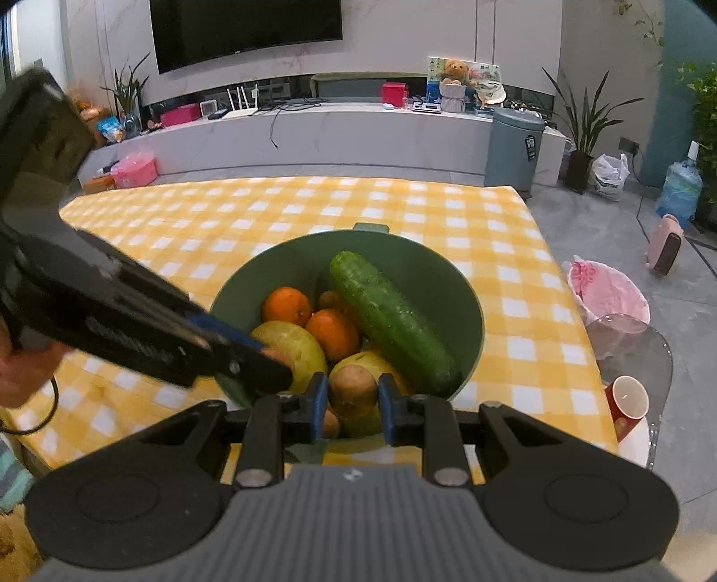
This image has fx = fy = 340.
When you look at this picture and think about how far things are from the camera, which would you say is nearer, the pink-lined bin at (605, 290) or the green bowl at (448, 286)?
The green bowl
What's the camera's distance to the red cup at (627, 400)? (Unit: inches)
14.6in
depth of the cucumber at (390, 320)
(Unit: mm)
208mm
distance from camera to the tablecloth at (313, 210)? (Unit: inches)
19.1in
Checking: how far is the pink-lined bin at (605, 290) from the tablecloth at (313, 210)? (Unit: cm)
70.2cm
